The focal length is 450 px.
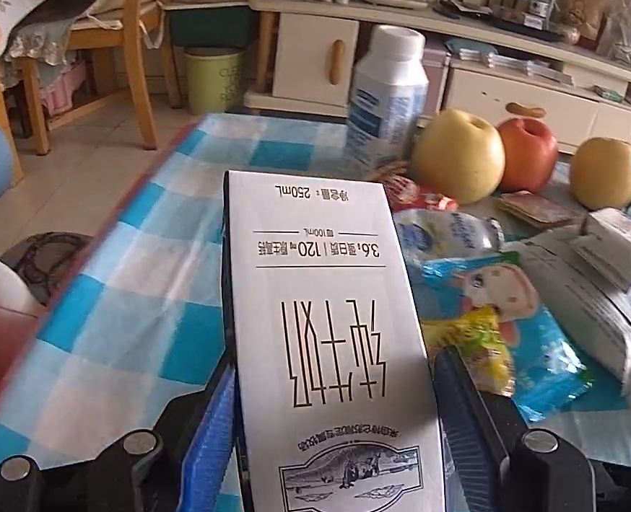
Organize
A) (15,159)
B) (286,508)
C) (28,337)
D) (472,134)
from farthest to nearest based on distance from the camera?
(15,159)
(472,134)
(28,337)
(286,508)

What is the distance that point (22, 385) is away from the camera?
195mm

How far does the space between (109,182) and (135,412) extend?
3.758ft

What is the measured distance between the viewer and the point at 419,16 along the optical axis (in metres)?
1.19

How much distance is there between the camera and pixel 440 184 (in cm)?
34.5

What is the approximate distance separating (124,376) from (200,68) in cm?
138.0

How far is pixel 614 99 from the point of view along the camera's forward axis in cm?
123.4

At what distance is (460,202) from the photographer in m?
0.35

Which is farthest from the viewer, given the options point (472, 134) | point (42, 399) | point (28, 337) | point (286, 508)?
point (472, 134)

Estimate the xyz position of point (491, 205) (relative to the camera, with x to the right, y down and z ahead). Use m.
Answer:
(0.156, -0.045, 0.372)

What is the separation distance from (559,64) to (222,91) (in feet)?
3.82

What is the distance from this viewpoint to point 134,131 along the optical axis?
1414 millimetres

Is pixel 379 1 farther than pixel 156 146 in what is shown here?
No

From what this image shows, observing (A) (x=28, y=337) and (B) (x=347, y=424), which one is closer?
(B) (x=347, y=424)

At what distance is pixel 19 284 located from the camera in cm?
25.6

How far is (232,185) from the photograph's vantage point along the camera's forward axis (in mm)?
131

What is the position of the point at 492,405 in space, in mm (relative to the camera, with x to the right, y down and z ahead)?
(38, 33, 87)

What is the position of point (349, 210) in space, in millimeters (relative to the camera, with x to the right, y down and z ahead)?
(11, -14, 136)

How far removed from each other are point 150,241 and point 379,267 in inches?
8.64

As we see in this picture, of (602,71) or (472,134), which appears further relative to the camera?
(602,71)

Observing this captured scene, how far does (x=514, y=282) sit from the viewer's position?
0.25 metres

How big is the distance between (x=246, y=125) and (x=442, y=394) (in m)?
0.41

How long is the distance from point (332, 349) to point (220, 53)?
1455 millimetres
